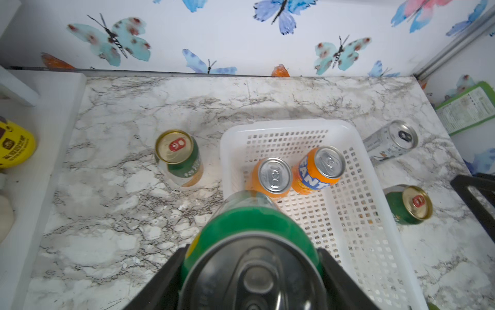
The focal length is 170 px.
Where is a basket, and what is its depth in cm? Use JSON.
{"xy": [344, 217], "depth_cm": 34.0}
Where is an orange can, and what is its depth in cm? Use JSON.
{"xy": [318, 170], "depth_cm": 27.3}
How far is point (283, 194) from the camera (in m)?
0.259
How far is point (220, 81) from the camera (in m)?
0.453
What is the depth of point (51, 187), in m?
0.304
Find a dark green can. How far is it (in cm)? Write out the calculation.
Pixel: (410, 202)
Endpoints: (391, 210), (428, 196)
Apparent size = sqrt((428 - 391)^2 + (210 - 196)^2) = 40 px
Physical size: about 7.0 cm
Depth = focal length * physical size / apparent size = 170 * 7.0 / 40 = 29.8 cm
